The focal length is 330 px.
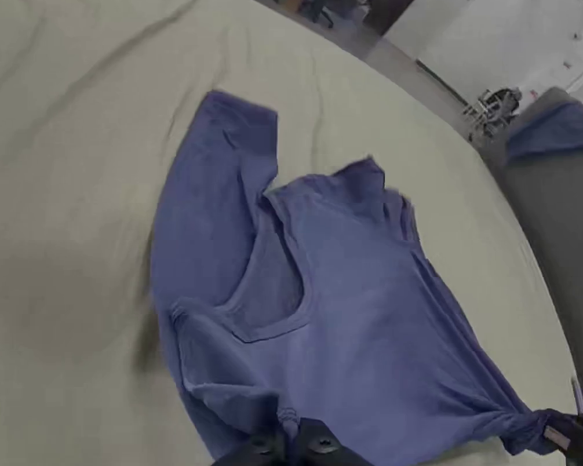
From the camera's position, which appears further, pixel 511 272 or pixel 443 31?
pixel 443 31

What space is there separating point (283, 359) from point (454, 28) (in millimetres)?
7973

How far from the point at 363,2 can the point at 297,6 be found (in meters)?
2.42

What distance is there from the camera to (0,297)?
17.4 centimetres

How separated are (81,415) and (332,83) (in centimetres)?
77.7

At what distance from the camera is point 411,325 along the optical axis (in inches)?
13.26

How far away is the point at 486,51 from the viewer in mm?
6006

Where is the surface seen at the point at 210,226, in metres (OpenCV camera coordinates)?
(-0.060, -0.005, 0.241)

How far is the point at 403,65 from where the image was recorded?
5.25 meters

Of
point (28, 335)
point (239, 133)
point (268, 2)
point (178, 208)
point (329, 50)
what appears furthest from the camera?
point (268, 2)

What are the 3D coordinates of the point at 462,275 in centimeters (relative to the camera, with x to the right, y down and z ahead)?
(30.3, 6.7, 53.3)

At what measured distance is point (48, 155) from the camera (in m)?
0.26

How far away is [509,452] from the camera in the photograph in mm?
328

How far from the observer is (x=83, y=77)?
13.20 inches

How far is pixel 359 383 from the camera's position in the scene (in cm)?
28.0

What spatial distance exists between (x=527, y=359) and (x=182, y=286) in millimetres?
676

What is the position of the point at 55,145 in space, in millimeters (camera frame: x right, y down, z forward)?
(-229, -94, 265)

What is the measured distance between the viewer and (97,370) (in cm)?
18.6

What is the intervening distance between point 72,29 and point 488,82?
340.66 inches

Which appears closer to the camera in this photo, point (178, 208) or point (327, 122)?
point (178, 208)

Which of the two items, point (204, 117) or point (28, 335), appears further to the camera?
point (204, 117)

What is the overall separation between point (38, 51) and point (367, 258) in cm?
50.3

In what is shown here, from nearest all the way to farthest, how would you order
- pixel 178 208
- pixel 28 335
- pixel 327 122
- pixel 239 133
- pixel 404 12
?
pixel 28 335
pixel 178 208
pixel 239 133
pixel 327 122
pixel 404 12
